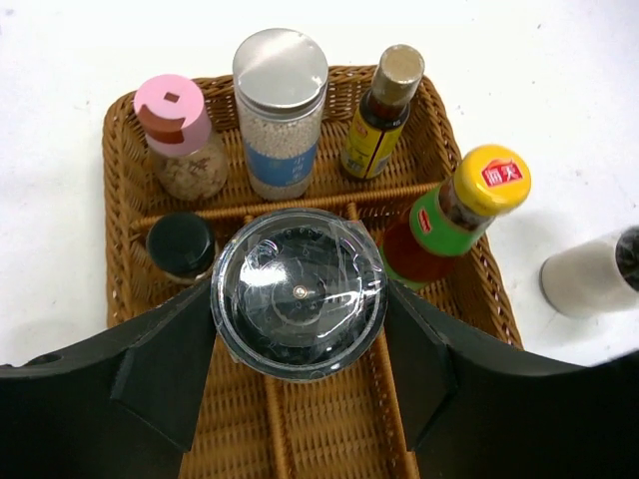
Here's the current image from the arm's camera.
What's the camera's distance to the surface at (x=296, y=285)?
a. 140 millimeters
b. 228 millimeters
a.
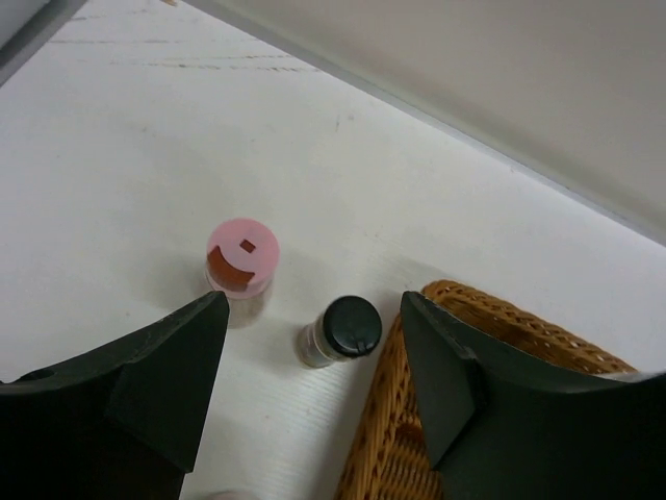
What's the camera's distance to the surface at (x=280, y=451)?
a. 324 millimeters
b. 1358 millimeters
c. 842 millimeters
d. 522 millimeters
a.
